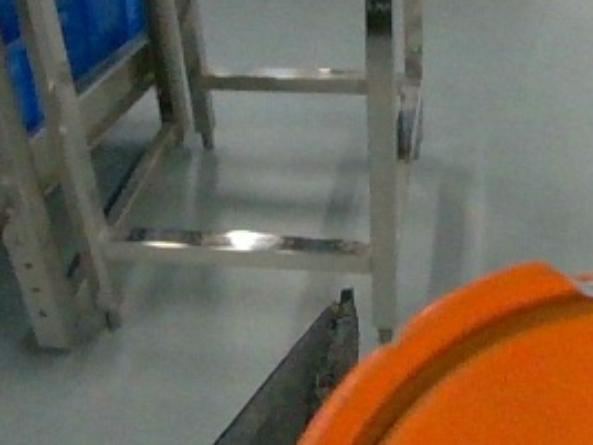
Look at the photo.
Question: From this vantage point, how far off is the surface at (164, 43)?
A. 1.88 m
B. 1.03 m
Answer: A.

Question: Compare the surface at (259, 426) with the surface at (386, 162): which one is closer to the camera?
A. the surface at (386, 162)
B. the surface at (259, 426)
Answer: B.

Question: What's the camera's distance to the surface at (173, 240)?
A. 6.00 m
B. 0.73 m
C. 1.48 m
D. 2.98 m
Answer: C.

